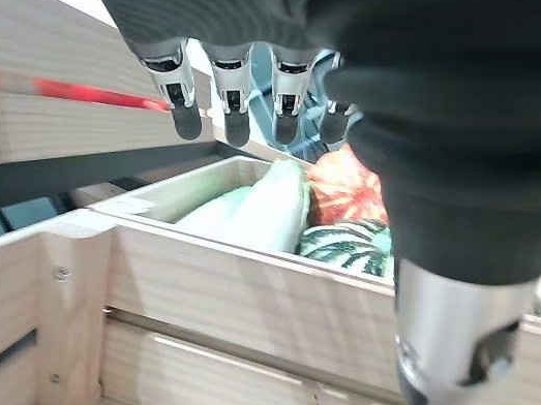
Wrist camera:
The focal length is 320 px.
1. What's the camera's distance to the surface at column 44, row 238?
191 millimeters
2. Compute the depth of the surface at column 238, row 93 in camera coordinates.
155 millimeters
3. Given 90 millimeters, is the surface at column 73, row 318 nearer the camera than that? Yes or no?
No
